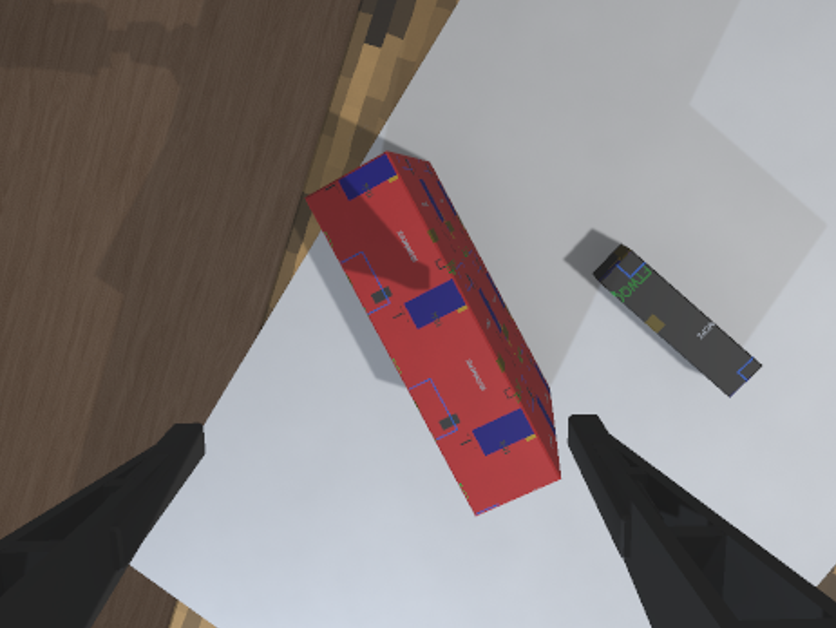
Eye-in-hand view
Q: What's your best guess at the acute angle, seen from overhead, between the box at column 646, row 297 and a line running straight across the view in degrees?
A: Approximately 41°
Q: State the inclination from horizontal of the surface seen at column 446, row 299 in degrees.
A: Approximately 0°
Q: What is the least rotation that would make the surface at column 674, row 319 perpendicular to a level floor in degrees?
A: Approximately 90°
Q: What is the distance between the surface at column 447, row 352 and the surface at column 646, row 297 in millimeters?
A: Approximately 114mm
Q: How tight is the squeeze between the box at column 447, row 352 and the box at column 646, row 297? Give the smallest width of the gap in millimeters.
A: Approximately 47mm
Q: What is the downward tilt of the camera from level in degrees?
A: Approximately 75°
